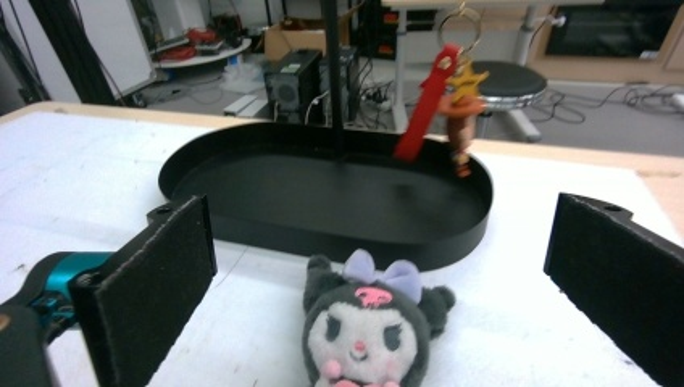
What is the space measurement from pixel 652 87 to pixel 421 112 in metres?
2.652

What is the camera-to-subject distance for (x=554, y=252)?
9.0 cm

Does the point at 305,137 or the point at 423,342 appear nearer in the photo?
the point at 423,342

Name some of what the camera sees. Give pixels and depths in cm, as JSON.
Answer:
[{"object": "star-shaped charm", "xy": [465, 84], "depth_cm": 26.8}, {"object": "oval black tray", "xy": [323, 194], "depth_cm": 32.8}, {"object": "small plush toy", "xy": [368, 328], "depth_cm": 16.1}]

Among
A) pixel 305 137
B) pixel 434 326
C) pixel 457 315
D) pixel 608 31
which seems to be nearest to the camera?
pixel 434 326

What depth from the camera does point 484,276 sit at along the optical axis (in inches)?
9.72

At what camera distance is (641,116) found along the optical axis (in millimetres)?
1827

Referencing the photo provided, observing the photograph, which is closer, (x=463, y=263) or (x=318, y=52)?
(x=463, y=263)

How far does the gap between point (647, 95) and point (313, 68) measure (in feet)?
6.402

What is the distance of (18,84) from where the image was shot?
1651 mm

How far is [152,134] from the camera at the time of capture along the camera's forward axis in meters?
0.450

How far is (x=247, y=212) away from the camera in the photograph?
1.027 feet

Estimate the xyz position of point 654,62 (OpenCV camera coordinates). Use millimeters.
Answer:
(1863, -782, 2084)

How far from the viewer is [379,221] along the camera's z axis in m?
0.295

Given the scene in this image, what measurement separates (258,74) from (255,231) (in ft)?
8.343

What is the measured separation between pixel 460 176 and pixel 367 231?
0.105m

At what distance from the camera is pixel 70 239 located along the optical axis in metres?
0.296

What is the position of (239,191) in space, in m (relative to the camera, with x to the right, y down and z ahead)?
(-0.099, -0.002, 0.339)
